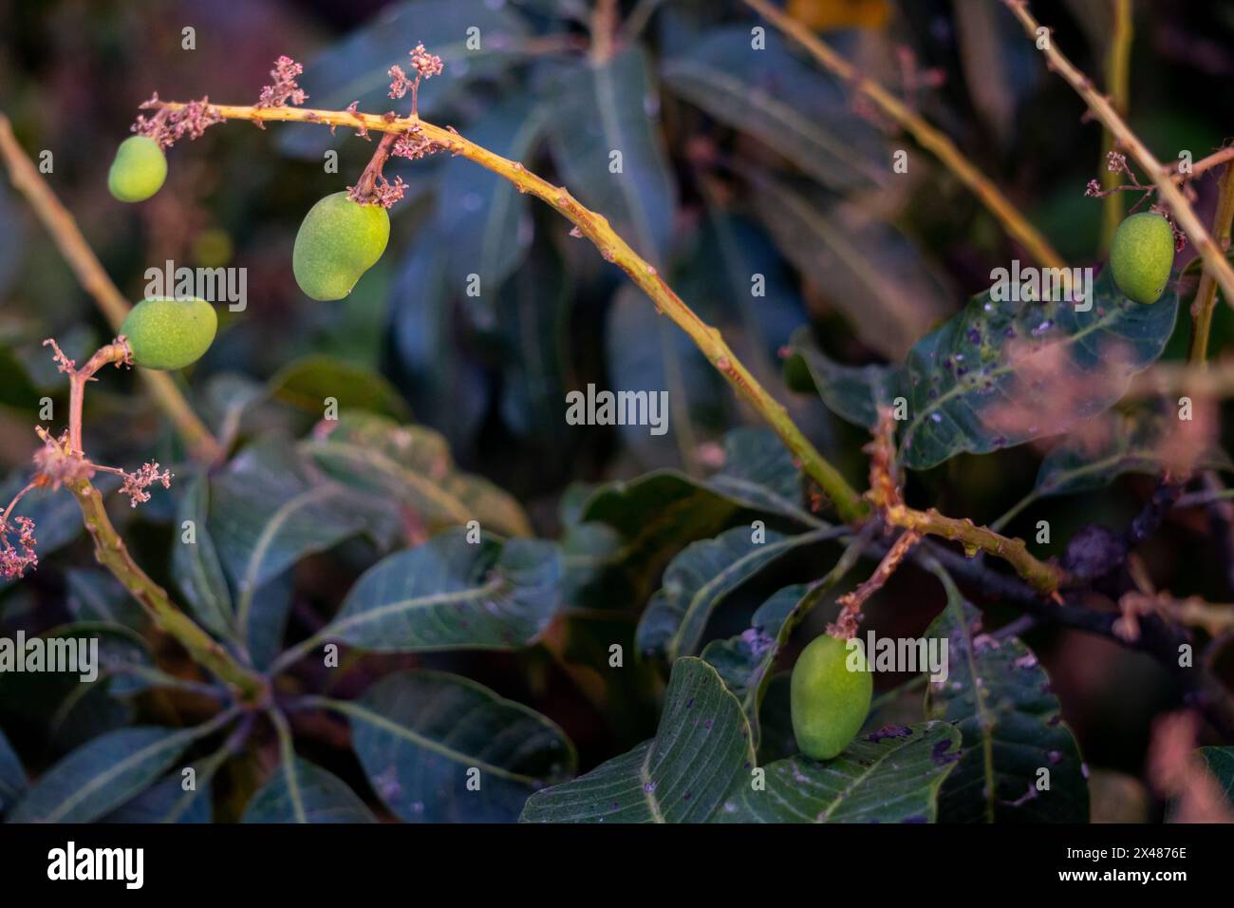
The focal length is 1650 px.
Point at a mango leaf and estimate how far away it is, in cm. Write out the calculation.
Location: (1000, 373)
Opposite edges: (834, 410), (1168, 332)
Apparent span = √((1168 − 834)² + (410 − 332)²) = 343 px
True span ≈ 14.9 cm
Depth = focal length × true span ÷ apparent span = 1650 × 14.9 ÷ 343 = 71.7 cm
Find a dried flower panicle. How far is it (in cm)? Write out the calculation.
Location: (176, 122)
Opposite edges: (132, 126), (221, 116)
Apparent span = √((221 − 132)² + (126 − 116)²) = 90 px
True span ≈ 3.4 cm
Depth = focal length × true span ÷ apparent span = 1650 × 3.4 ÷ 90 = 62.3 cm
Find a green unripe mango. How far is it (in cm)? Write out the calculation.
Location: (828, 697)
Opposite edges: (822, 759), (834, 637)
Apparent span = √((834 − 822)² + (759 − 637)²) = 123 px
True span ≈ 4.8 cm
Depth = focal length × true span ÷ apparent span = 1650 × 4.8 ÷ 123 = 64.4 cm
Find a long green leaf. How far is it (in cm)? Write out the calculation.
Location: (1002, 728)
Opposite edges: (938, 567), (1039, 822)
Apparent span = √((1039 − 938)² + (822 − 567)²) = 274 px
True span ≈ 11.8 cm
Depth = focal length × true span ÷ apparent span = 1650 × 11.8 ÷ 274 = 71.1 cm
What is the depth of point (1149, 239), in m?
0.644
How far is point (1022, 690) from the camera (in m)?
0.714
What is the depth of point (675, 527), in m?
0.818
